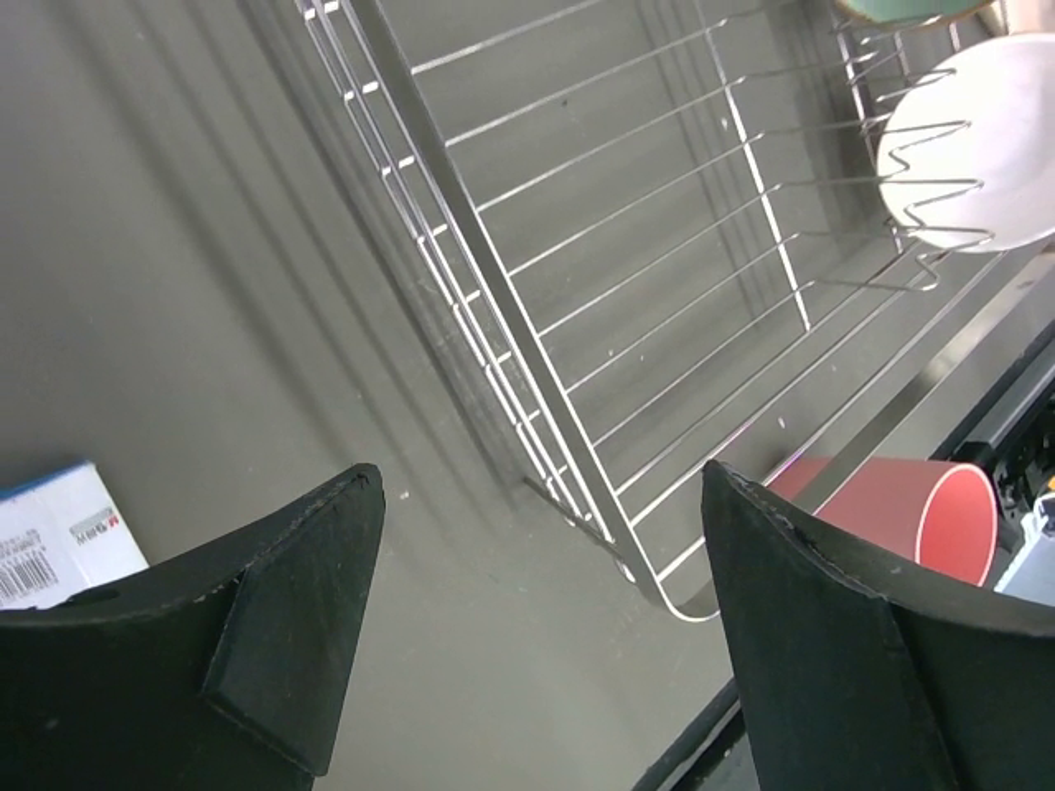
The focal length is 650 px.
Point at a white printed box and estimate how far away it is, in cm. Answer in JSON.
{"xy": [68, 542], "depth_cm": 21.4}
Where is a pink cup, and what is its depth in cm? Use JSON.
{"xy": [920, 510], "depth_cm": 31.2}
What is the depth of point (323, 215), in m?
0.262
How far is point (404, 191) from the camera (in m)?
0.278
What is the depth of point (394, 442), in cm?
28.3
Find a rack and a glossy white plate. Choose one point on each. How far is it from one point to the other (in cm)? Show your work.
Rack: at (632, 190), depth: about 33.9 cm
Glossy white plate: at (965, 157), depth: about 37.3 cm
Gap in the image plane: about 20.3 cm
Depth gap = 37.3 - 33.9 = 3.4 cm
Total distance = sqrt(gap in the image plane^2 + depth gap^2) = sqrt(20.3^2 + 3.4^2) = 20.6 cm
